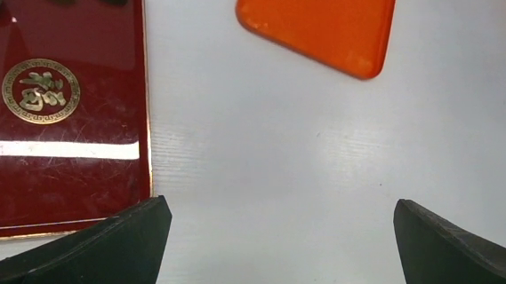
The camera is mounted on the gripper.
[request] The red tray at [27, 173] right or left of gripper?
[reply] left
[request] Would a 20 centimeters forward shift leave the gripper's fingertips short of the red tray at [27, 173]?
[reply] no
